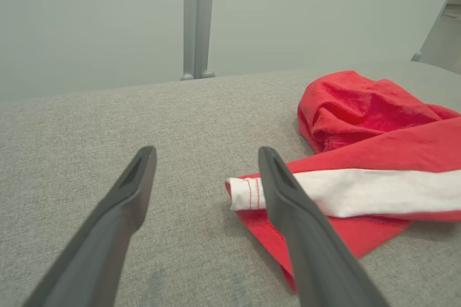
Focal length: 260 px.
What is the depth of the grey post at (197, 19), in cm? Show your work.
Actual size ≈ 7.1 cm
Edges: (183, 19), (211, 20)
Apparent size = √((211 - 183)² + (20 - 19)²) = 28 px
Depth = focal length · actual size / apparent size = 260 · 7.1 / 28 = 65.9 cm
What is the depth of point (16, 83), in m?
0.546
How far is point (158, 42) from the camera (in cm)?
61.9
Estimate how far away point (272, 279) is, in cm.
15.2
